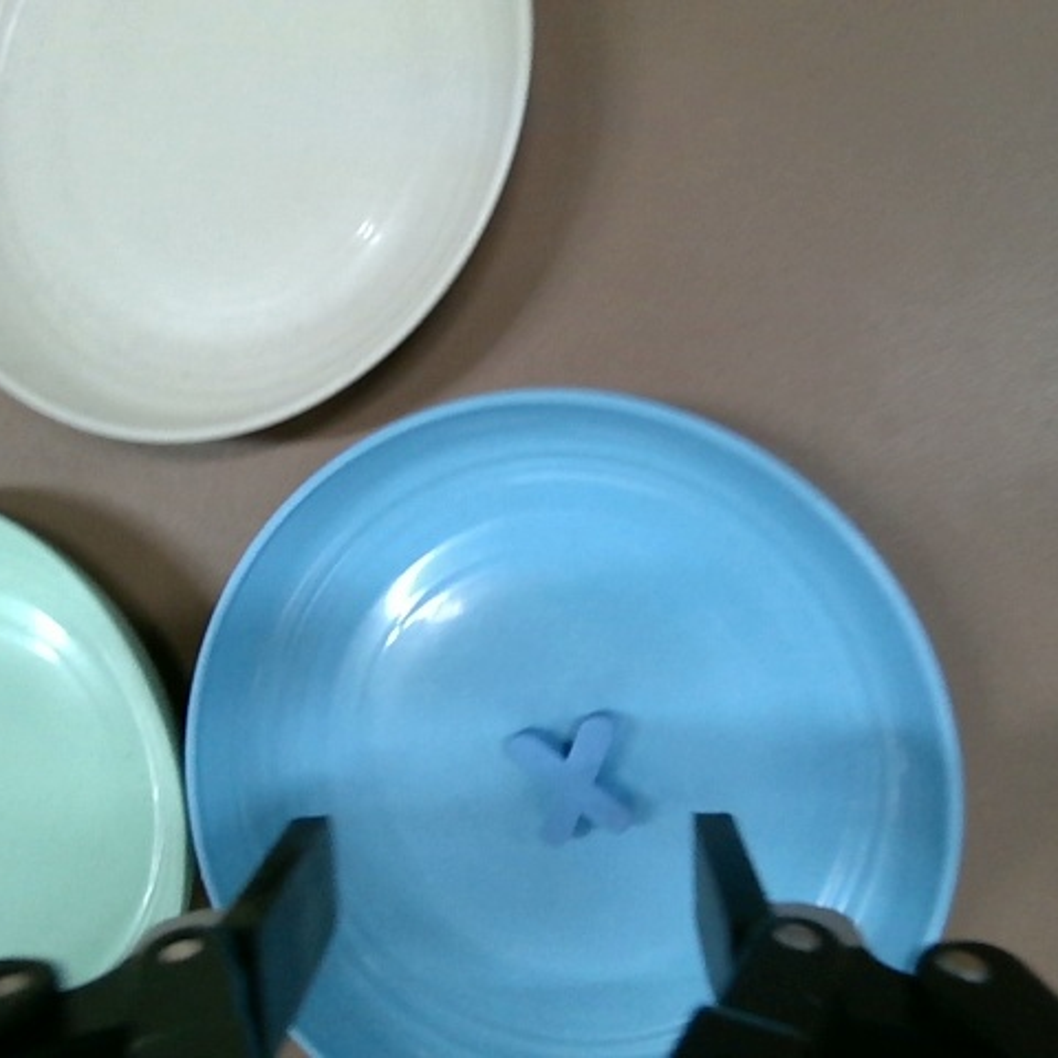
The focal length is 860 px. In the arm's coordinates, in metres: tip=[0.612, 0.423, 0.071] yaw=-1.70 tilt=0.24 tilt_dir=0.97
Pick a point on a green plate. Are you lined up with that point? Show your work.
Green plate: at (14, 710)
Where the gripper would land: (579, 754)
Error right in the picture ≈ -0.197 m
Error up in the picture ≈ 0.001 m
Picture right, in the arm's axes = (cos(yaw), sin(yaw)) = (cos(-1.70), sin(-1.70)) = (-0.129, -0.992)
Picture up, in the arm's axes = (-sin(yaw), cos(yaw)) = (0.992, -0.129)
Move = error right · picture right + error up · picture up = -0.197 · (-0.129, -0.992) + 0.001 · (0.992, -0.129) = (0.026, 0.195) m
Goal = tip + move = (0.612, 0.423) + (0.026, 0.195) = (0.638, 0.618) m
Length of the move = √(0.026² + 0.195²) = 0.197 m
Lined up (within 0.02 m)? 0.197 ≥ 0.02, so no
